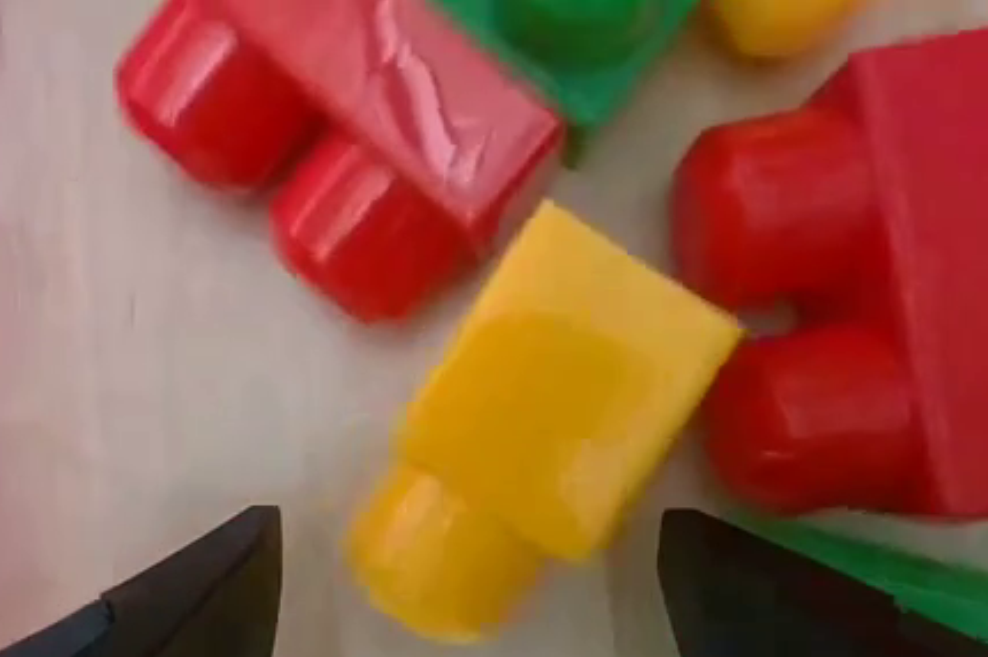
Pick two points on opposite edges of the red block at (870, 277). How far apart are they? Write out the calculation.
Physical span ≈ 5.9 cm
Opposite edges: (836, 75), (910, 510)
Span in the image = √((910 − 836)² + (510 − 75)²) = 441 px
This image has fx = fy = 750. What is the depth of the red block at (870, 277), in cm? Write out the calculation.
Distance from the camera = focal length × physical span ÷ span in the image = 750 × 5.9 ÷ 441 = 10.0 cm
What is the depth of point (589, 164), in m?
0.125
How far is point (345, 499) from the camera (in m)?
0.126
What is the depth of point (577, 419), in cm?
8.6
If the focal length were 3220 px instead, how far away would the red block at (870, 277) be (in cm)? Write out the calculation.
Distance from the camera = focal length × physical span ÷ span in the image = 3220 × 5.9 ÷ 441 = 43.1 cm
